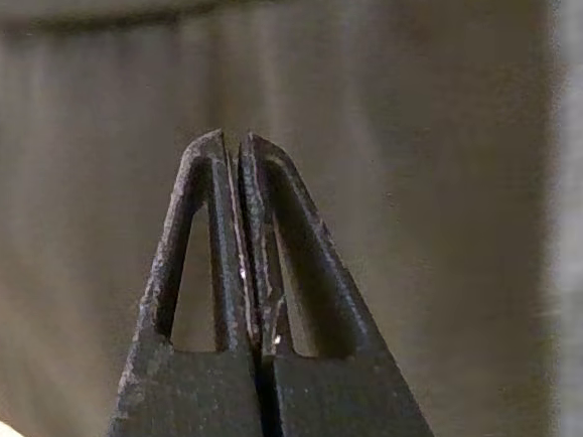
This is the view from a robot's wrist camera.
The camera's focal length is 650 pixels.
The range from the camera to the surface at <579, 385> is 20.0 cm.
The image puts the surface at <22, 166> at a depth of 19.8 cm.
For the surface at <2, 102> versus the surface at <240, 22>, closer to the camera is the surface at <240, 22>.
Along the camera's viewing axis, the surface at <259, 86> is 15.9 cm out.
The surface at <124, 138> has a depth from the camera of 17.8 cm.
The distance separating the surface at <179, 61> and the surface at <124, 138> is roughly 2.8 cm.
